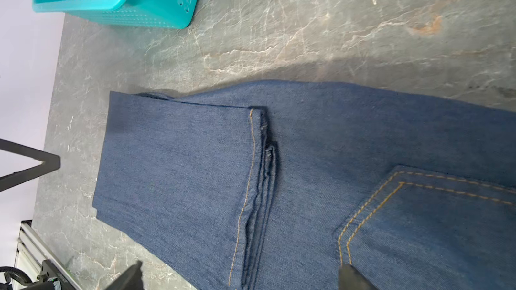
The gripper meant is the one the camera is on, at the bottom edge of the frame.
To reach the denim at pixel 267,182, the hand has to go right.
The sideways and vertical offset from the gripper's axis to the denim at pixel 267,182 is 1.2 inches to the right and 1.2 inches down.
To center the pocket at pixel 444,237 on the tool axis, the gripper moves 5.4 inches to the right and 0.9 inches down.
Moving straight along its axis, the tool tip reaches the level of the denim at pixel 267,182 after 4.6 inches.
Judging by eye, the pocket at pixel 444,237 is 5.7 inches from the camera.
